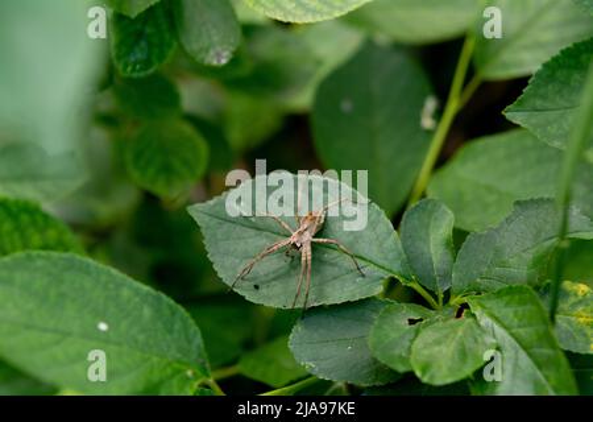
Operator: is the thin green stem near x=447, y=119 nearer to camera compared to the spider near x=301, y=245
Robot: No
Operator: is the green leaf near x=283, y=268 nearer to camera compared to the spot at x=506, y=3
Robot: Yes
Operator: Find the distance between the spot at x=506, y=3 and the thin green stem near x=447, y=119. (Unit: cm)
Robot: 4
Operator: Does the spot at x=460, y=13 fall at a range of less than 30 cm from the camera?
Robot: No
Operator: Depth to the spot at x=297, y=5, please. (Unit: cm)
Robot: 26
